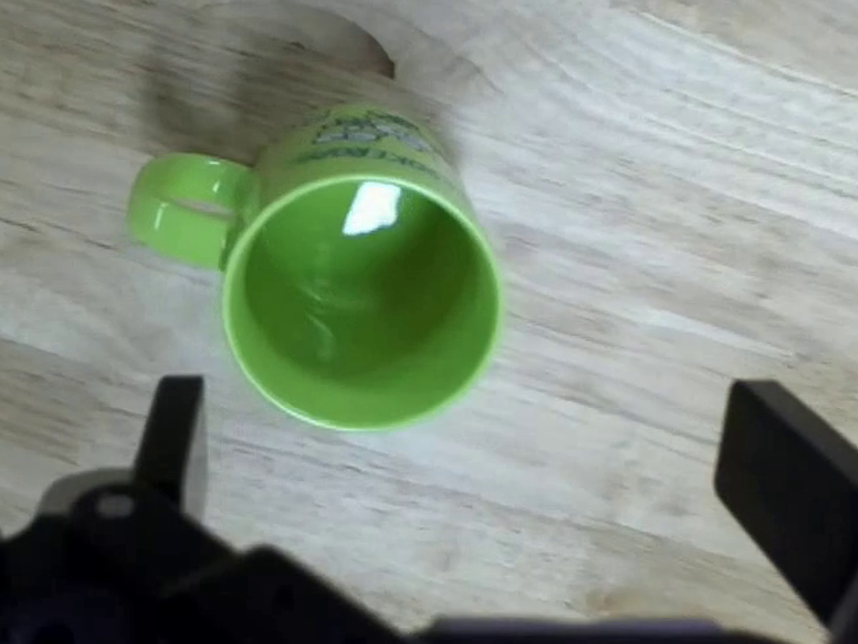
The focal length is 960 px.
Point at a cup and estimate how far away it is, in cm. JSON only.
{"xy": [339, 235], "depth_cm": 37.4}
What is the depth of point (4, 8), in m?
0.35
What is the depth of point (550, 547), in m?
0.44
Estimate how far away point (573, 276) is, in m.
0.38
